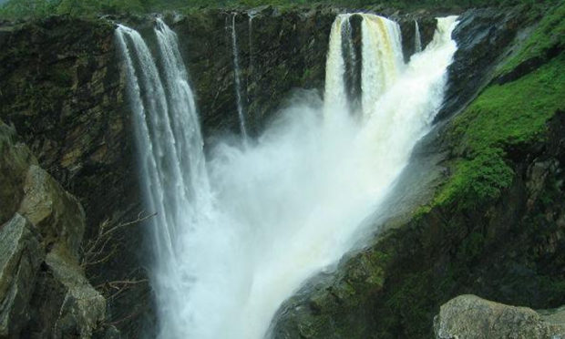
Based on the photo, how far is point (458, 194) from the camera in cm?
1248

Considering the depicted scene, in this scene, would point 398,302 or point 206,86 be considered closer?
point 398,302

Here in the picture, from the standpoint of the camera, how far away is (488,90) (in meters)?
15.9

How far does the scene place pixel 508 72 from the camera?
15.8 meters

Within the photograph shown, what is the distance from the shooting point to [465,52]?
19062 mm

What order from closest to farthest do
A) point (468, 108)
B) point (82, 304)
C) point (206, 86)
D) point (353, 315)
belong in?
point (82, 304) < point (353, 315) < point (468, 108) < point (206, 86)

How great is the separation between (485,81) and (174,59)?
450 inches

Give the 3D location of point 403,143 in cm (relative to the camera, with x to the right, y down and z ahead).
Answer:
(446, -96, 1723)

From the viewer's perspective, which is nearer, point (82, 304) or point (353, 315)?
point (82, 304)

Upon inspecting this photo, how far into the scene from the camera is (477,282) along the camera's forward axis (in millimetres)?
12680

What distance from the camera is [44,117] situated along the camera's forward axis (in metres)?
13.4

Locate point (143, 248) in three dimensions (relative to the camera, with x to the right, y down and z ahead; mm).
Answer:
(-4957, 2812, 16641)

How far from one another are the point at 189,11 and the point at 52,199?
39.4ft

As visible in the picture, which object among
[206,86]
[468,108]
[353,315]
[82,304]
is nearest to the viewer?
[82,304]

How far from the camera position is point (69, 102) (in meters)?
13.9

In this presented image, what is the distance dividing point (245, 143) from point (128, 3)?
56.7 feet

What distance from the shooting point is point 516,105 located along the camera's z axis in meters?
14.3

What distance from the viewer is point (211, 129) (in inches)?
770

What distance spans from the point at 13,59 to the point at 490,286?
14.4 m

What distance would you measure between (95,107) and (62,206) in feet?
19.1

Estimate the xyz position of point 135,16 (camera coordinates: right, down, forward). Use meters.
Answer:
(-5.08, -5.27, 16.11)

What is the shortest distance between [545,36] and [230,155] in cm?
1274

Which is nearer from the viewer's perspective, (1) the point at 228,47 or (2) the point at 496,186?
(2) the point at 496,186
